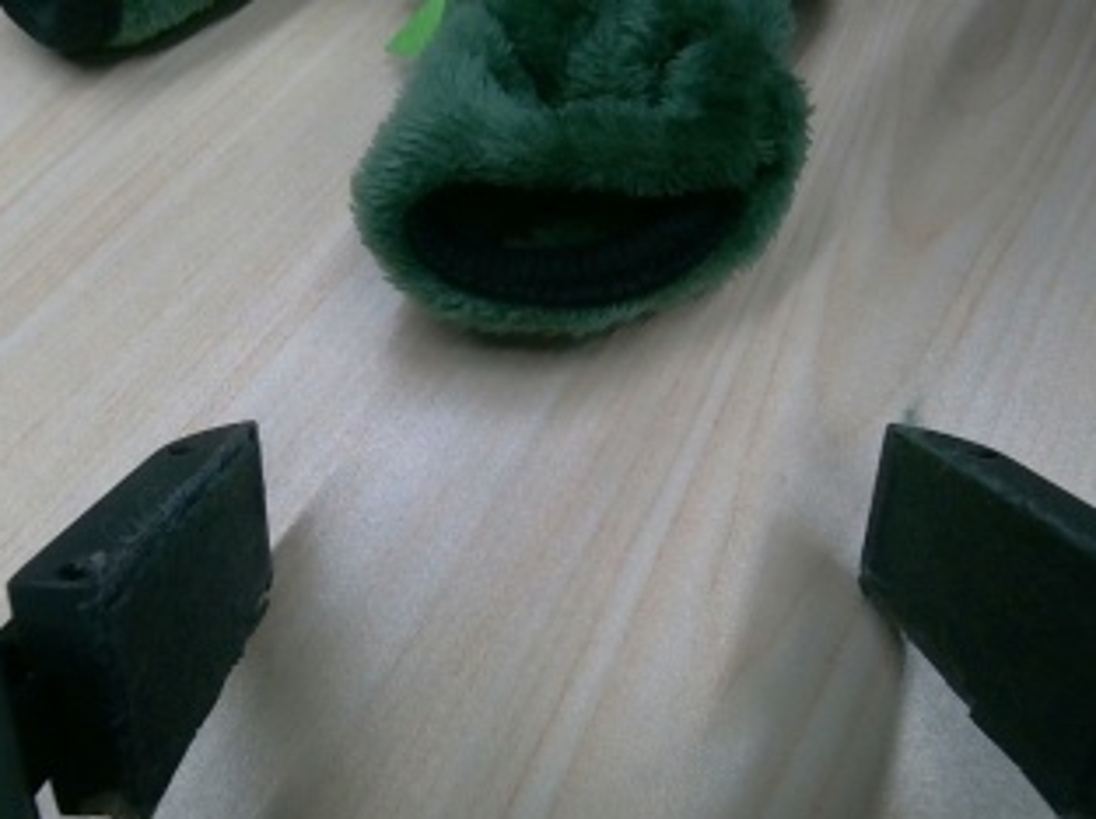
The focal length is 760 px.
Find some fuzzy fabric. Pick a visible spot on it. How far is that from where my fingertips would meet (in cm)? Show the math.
Where the fingertips would meet: pixel (565, 470), depth ~ 11.4 cm
Fuzzy fabric: pixel (576, 180), depth ~ 10.2 cm
Ahead = object depth - fingertip depth = 10.2 - 11.4 = -1.2 cm
Right of the fingertips ~ 0.0 cm
Down from the fingertips ~ -4.0 cm
Total distance = sqrt(ahead**2 + right**2 + down**2) = sqrt((-1.2)**2 + 0.0**2 + (-4.0)**2) = 4.2 cm
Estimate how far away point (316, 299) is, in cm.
12.4
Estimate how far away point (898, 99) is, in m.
0.147
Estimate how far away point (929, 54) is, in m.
0.153
